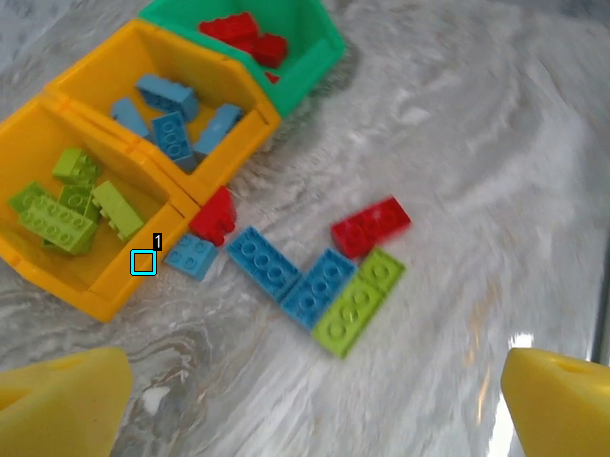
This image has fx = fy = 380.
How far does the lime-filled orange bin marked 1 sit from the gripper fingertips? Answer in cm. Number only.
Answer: 25.2
